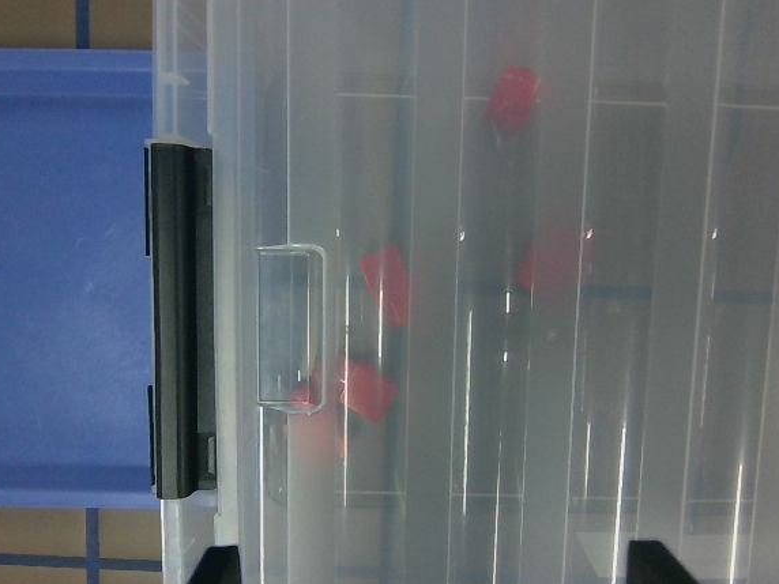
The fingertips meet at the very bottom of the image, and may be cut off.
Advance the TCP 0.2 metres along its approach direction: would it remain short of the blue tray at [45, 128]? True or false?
True.
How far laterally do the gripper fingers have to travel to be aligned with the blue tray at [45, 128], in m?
0.260 metres left.
